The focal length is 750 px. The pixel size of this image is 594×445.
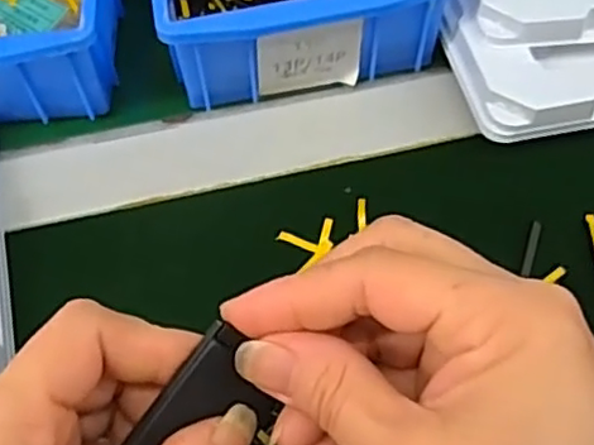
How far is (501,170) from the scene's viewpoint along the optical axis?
0.334m

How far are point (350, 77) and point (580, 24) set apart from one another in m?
0.103

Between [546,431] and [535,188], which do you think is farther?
[535,188]

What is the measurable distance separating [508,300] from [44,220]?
0.225 metres

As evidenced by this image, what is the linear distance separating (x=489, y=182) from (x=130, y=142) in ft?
0.550

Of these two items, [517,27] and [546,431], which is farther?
[517,27]

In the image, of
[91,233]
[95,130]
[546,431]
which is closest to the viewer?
[546,431]

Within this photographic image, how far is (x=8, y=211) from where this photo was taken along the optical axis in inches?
12.96

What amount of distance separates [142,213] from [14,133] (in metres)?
0.084

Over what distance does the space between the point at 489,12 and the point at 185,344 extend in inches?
8.41

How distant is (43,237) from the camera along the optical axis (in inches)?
12.92

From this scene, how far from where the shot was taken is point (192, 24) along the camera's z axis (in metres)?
0.309

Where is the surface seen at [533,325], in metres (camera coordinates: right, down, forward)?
(0.052, 0.022, 0.171)

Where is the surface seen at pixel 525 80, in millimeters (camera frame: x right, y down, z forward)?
(97, -62, 324)

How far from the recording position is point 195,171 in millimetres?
343

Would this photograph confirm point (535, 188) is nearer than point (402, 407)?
No

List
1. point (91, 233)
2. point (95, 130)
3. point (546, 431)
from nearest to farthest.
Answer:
point (546, 431) → point (91, 233) → point (95, 130)

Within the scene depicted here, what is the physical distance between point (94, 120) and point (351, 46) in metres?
0.131

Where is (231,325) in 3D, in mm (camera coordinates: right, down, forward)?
(-18, 27, 203)

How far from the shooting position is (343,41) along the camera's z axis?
0.340m

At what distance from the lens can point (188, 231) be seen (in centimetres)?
32.5

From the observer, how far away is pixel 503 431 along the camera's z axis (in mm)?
167

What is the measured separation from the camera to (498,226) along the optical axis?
320 millimetres
